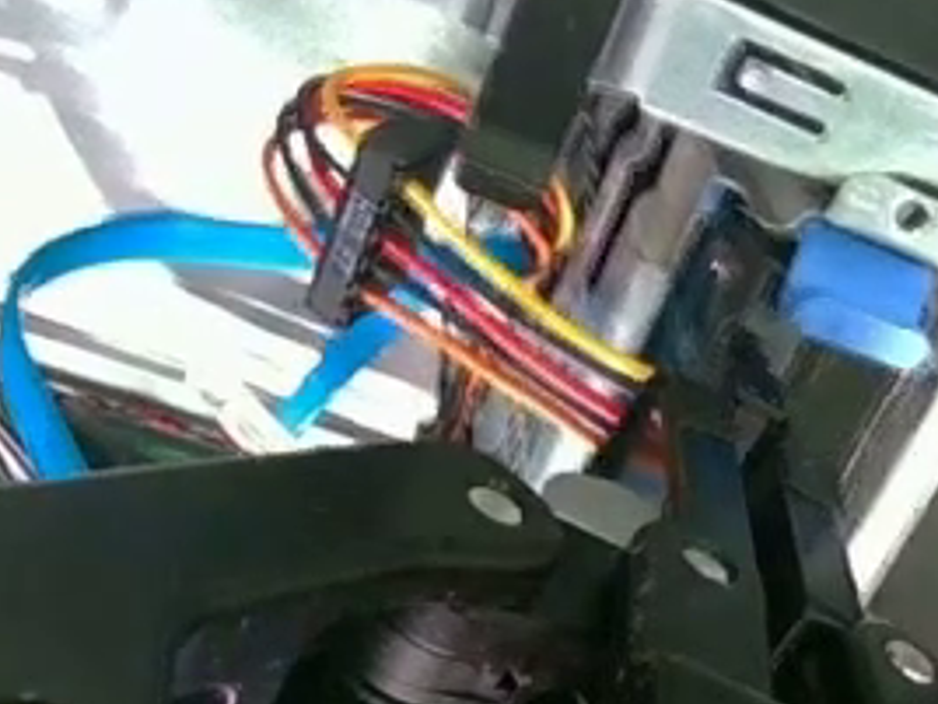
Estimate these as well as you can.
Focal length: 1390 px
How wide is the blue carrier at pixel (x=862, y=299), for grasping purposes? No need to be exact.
approximately 2 centimeters
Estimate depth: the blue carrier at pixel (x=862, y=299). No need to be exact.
approximately 15 centimeters
